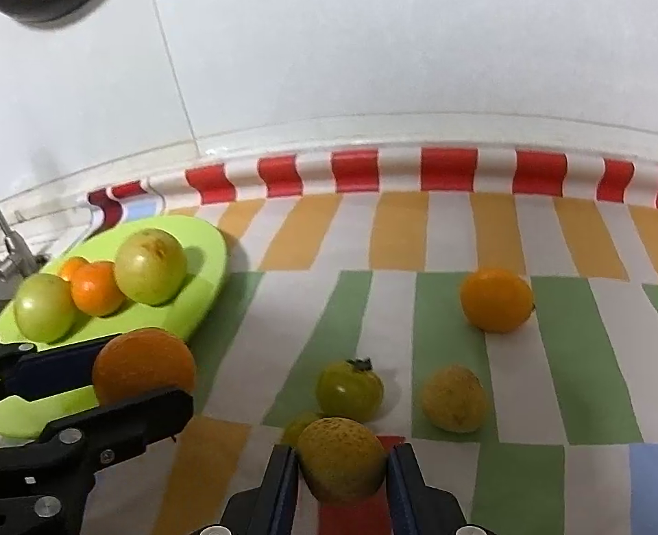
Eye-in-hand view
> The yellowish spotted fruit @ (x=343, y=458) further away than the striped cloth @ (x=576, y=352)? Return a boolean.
false
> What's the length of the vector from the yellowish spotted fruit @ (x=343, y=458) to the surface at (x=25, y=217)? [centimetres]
approx. 57.0cm
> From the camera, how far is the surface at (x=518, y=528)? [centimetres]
approx. 12.3cm
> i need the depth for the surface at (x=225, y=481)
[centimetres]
approx. 16.1cm
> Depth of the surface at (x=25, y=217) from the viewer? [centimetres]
approx. 46.7cm
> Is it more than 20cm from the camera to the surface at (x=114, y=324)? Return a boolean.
true
